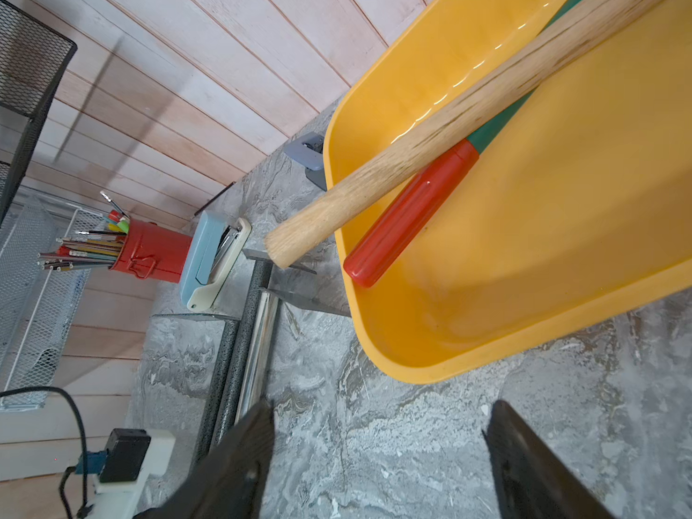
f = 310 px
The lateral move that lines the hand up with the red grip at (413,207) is 0.8 in right.
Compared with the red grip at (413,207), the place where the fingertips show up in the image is lower.
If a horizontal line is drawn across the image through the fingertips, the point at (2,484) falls below it.
